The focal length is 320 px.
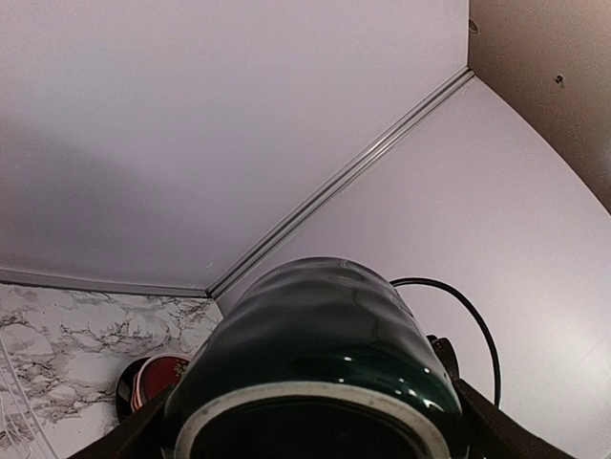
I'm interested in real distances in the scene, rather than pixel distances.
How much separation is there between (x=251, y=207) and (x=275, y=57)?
1.134 feet

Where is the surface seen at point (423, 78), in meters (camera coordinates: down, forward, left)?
(-0.377, 0.681, -0.269)

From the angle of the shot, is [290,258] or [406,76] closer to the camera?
[406,76]

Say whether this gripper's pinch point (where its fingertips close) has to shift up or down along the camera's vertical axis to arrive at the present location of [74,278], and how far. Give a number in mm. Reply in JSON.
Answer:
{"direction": "down", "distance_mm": 25}

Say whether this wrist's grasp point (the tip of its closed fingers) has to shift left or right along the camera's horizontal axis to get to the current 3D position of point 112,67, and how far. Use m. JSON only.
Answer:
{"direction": "left", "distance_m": 0.230}

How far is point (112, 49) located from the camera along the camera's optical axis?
27.0 cm

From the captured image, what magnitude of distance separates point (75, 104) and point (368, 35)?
0.47 meters

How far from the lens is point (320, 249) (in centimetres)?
80.7

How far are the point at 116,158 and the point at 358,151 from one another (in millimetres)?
565

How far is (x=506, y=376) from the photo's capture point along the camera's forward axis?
1.928 ft

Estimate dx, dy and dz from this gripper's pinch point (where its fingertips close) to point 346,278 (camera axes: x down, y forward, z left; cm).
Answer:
(-4.0, 0.7, -1.0)

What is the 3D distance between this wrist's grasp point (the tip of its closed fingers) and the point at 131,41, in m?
0.39

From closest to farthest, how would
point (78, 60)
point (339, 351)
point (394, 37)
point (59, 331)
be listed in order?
point (339, 351), point (78, 60), point (59, 331), point (394, 37)

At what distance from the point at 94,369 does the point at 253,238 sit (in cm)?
49.9

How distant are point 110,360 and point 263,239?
0.49 m

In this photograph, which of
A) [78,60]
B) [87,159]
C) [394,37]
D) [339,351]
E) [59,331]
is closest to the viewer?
[339,351]

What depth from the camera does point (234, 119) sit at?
0.48m

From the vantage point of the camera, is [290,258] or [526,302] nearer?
[526,302]

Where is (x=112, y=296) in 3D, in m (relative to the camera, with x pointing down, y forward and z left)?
(0.117, 0.535, 0.385)

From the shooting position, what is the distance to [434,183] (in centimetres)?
73.0

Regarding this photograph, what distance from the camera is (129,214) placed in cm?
48.3

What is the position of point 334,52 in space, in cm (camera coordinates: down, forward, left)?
(-30.6, 47.7, -3.9)

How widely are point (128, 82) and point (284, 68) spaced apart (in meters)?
0.23

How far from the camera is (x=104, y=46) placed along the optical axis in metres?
0.26

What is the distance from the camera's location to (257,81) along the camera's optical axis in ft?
1.44

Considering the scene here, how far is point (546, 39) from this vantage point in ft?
2.03
